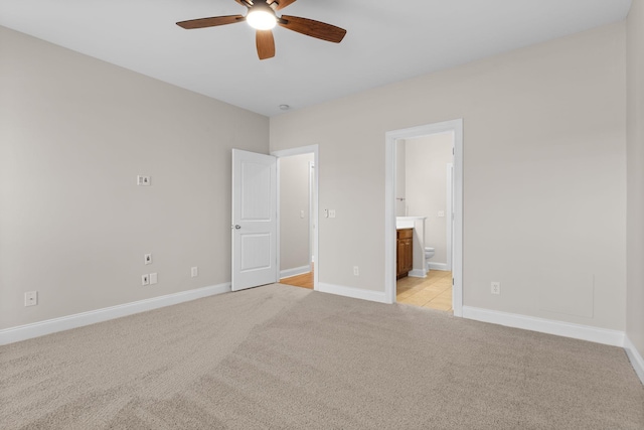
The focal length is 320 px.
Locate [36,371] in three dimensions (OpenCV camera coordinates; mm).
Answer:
(-2026, 1108, 2240)

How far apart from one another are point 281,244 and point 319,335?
2.84 m

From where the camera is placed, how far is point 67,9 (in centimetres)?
250

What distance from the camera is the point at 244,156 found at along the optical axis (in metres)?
4.65

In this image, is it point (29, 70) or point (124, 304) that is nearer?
point (29, 70)

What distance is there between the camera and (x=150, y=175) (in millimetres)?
3730

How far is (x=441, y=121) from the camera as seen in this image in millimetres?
3561

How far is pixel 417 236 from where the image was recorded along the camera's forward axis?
571 centimetres

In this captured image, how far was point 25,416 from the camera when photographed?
1.73 metres

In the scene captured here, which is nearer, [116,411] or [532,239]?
[116,411]

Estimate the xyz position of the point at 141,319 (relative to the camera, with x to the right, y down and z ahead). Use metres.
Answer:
(-1.92, 1.11, 3.35)

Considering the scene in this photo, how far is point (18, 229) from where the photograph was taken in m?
2.79

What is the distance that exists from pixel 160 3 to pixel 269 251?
11.3 feet

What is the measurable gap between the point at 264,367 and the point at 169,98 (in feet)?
11.0

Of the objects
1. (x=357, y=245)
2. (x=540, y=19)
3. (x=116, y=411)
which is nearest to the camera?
(x=116, y=411)

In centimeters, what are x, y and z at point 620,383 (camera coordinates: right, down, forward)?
(194, 109, 205)

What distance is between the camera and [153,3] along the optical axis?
7.94 ft

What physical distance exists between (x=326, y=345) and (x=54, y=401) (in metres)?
1.81

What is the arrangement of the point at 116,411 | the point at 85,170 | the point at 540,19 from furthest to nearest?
1. the point at 85,170
2. the point at 540,19
3. the point at 116,411

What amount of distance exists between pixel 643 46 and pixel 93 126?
4.67 m

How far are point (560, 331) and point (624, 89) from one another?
7.09 feet

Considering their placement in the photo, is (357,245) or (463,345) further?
(357,245)

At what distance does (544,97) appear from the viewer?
116 inches
